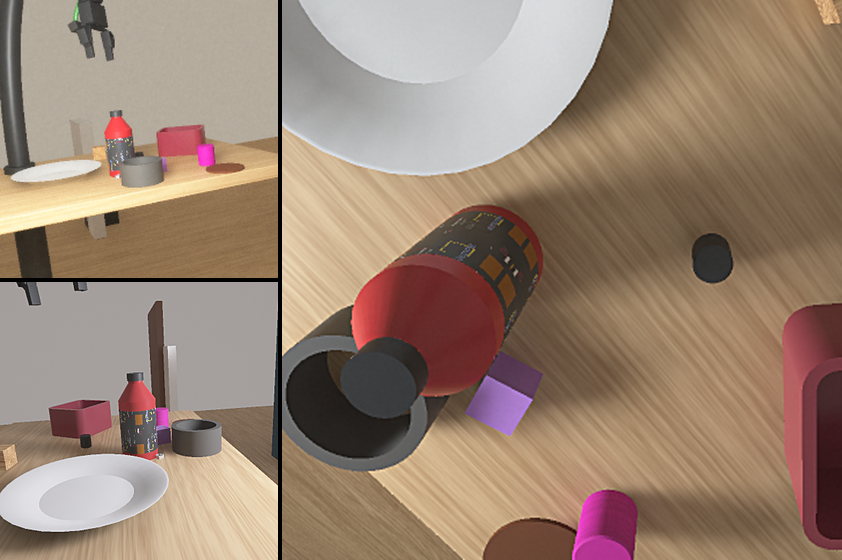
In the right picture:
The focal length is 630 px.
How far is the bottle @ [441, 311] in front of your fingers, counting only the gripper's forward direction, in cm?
17.4 centimeters
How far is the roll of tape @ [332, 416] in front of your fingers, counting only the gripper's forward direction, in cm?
29.1 centimeters
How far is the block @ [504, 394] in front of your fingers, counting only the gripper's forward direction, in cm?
27.2 centimeters
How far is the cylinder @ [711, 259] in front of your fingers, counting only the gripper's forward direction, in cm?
26.5 centimeters
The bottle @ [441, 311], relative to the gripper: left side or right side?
left
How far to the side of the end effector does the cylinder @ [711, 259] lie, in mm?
right 46 millimeters
